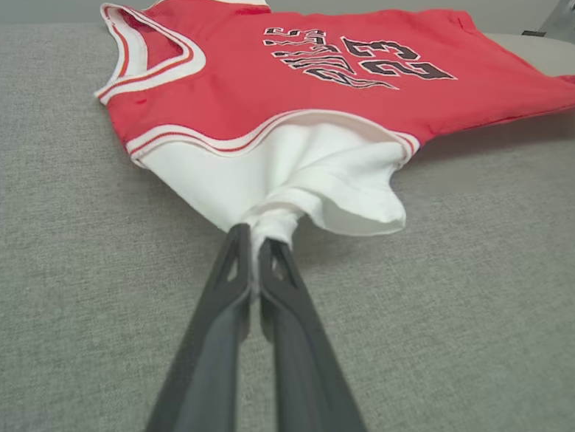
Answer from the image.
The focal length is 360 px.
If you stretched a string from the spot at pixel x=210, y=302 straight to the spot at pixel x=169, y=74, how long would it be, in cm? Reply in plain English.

The distance of the spot at pixel x=210, y=302 from the spot at pixel x=169, y=74 is about 22.1 cm.

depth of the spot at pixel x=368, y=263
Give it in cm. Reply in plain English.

The spot at pixel x=368, y=263 is at a depth of 19.5 cm.

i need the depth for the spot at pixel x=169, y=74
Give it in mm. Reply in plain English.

The estimated depth of the spot at pixel x=169, y=74 from the camera is 248 mm.

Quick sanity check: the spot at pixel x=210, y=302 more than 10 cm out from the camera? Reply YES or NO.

NO

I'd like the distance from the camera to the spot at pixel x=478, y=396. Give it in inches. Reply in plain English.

The spot at pixel x=478, y=396 sits 6.8 in from the camera.

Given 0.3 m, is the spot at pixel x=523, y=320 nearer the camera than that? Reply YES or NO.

YES

